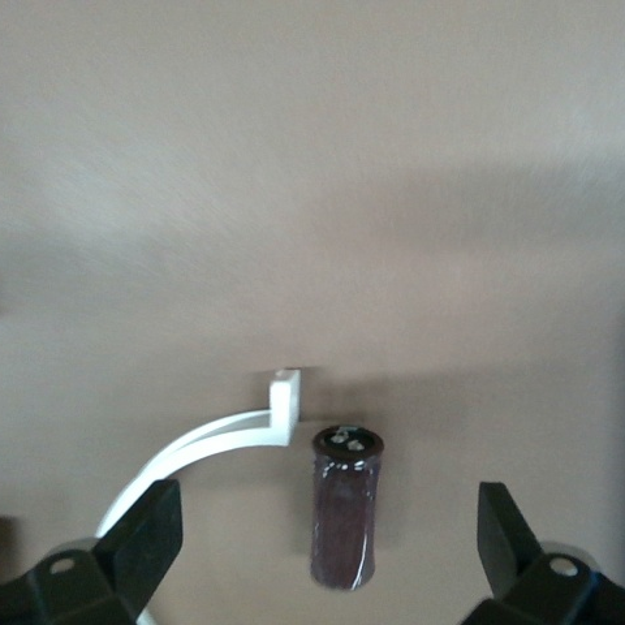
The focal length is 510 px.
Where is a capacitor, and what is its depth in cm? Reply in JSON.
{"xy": [347, 512], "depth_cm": 20.2}
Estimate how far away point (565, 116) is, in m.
0.194
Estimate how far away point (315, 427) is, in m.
0.223
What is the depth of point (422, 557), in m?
0.238
